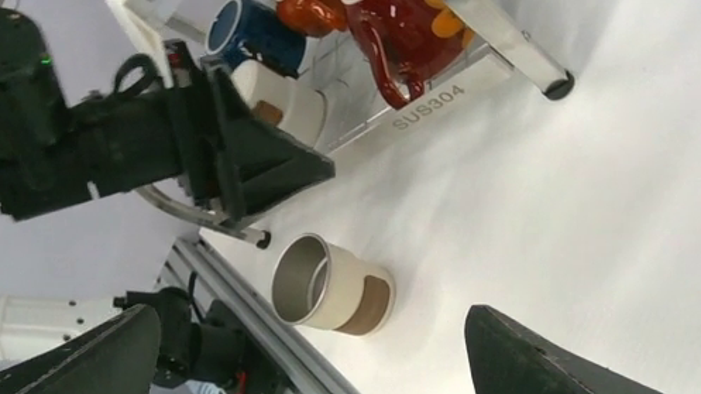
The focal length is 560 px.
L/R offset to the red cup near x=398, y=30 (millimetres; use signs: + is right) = 60
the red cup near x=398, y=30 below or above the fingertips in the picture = above
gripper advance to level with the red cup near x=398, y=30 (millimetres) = 305
